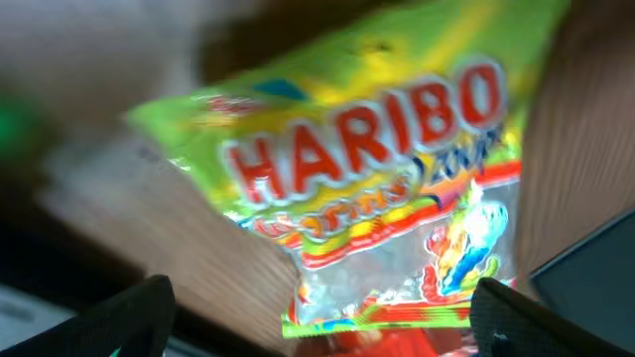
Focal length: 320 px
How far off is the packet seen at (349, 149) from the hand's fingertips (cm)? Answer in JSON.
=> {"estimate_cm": 5}
